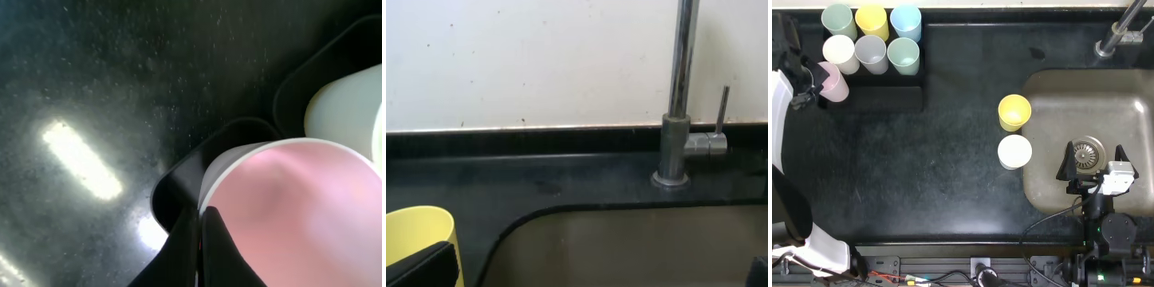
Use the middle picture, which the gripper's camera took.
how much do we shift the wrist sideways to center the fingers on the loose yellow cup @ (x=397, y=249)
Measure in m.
0.173 m to the left
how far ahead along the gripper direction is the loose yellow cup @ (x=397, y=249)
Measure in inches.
4.4 in
